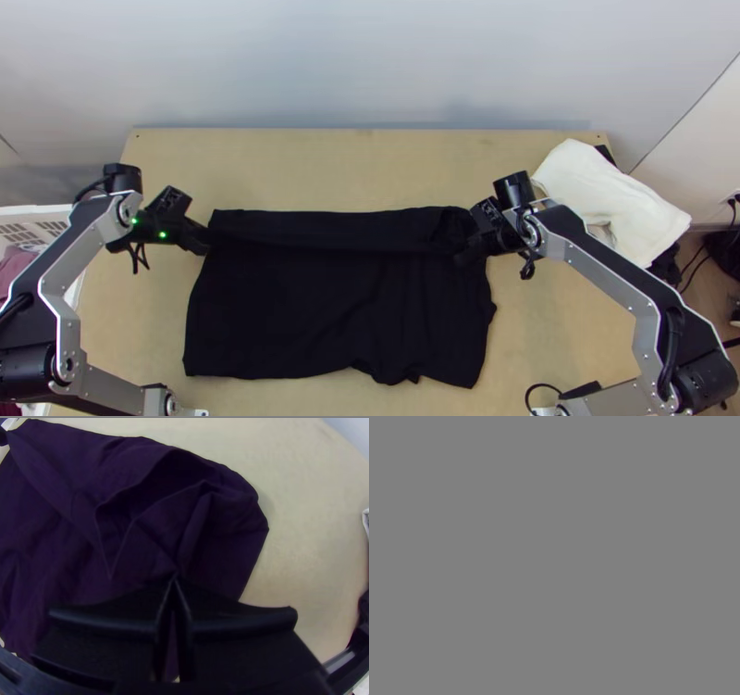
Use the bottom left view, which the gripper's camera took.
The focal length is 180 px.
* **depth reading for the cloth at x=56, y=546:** 17.3 cm
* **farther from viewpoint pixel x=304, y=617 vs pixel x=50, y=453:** pixel x=50, y=453
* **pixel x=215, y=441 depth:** 17.6 cm
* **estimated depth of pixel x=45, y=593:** 16.4 cm
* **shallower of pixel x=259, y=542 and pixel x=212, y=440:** pixel x=259, y=542
